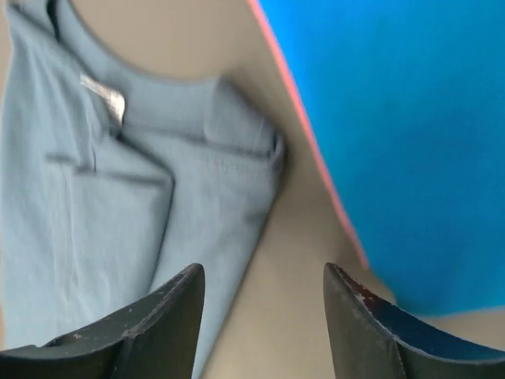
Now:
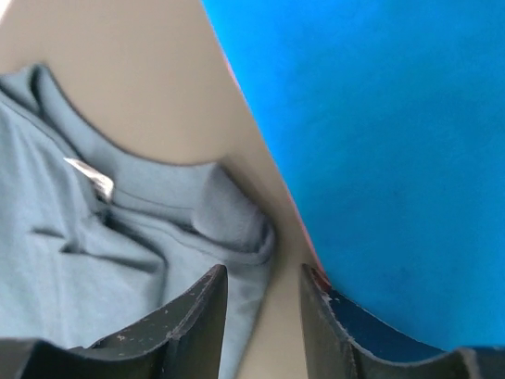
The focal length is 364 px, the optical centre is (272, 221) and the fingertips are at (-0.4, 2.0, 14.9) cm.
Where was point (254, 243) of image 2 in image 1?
[264, 150]
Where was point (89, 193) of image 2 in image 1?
[102, 113]
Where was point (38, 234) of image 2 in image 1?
[52, 161]
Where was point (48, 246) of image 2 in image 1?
[61, 173]
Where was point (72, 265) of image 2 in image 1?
[84, 185]
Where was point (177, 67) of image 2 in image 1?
out of view
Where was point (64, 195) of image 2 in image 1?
[78, 118]
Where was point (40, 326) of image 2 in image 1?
[51, 255]
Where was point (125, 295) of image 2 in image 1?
[133, 212]
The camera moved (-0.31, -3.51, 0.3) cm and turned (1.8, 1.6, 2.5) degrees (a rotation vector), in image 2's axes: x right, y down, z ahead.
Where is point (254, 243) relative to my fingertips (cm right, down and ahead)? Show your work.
In image 1: (264, 150)
Lens distortion: small
Without the rotation = (264, 150) rotated by (-1.8, -1.6, -2.5) degrees = (251, 162)
Shift in y = 162 − 243 = -81 px
Pixels from centre = 162 − 221 = -59 px
Depth = (focal length × move down − pixels from centre × move ahead) / shift = (364 × (-3.51) − (-59) × 0.3) / (-81) = (-1277.64 − (-17.7)) / (-81) = -1259.94 / (-81) = 15.6 cm
Right of the camera = (x − centre x) × depth / focal length = (254 − 272) × 15.6 / 364 = -0.8 cm
Down from the camera = (y − centre y) × depth / focal length = (243 − 221) × 15.6 / 364 = 0.9 cm
From the fingertips = (right, down, depth) − fingertips = (-0.8, 0.9, 15.6) − (-0.4, 2.0, 14.9) = (-0.4, -1.1, 0.7) cm
Would closing now pinch that exact spot? maybe
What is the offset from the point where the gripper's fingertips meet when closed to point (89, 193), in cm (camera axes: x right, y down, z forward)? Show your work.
In image 1: (102, 113)
Lens distortion: small
Without the rotation = (102, 113) rotated by (-1.8, -1.6, -2.5) degrees = (87, 132)
Shift in y = 132 − 193 = -61 px
Pixels from centre = 132 − 221 = -89 px
Depth = (focal length × move down − pixels from centre × move ahead) / shift = (364 × (-3.51) − (-89) × 0.3) / (-61) = (-1277.64 − (-26.7)) / (-61) = -1250.94 / (-61) = 20.5 cm
Right of the camera = (x − centre x) × depth / focal length = (89 − 272) × 20.5 / 364 = -10.3 cm
Down from the camera = (y − centre y) × depth / focal length = (193 − 221) × 20.5 / 364 = -1.6 cm
From the fingertips = (right, down, depth) − fingertips = (-10.3, -1.6, 20.5) − (-0.4, 2.0, 14.9) = (-9.9, -3.6, 5.6) cm
Would closing now pinch that exact spot? no
